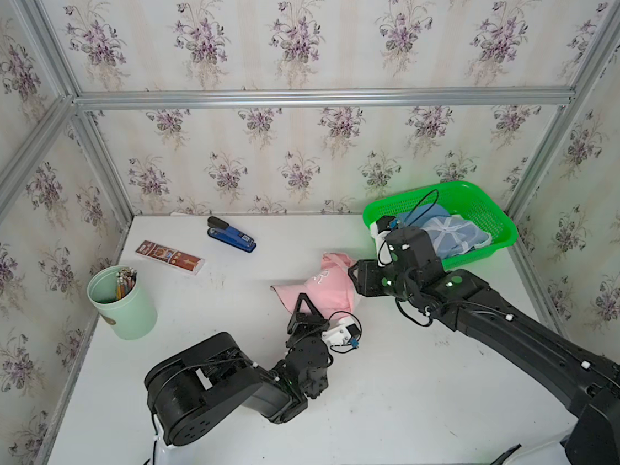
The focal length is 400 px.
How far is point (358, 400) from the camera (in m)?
0.87
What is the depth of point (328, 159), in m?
1.13
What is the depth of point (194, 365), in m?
0.52
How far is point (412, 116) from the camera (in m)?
1.05
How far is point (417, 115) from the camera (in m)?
1.04
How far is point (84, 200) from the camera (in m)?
1.04
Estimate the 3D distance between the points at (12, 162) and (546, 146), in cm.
124.0
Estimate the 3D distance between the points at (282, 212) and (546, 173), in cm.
76.1
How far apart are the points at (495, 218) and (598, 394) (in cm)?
77.3
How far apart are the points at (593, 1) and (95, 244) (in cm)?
130.3
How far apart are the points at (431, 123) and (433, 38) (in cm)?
21.7
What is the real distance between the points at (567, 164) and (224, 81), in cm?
88.9
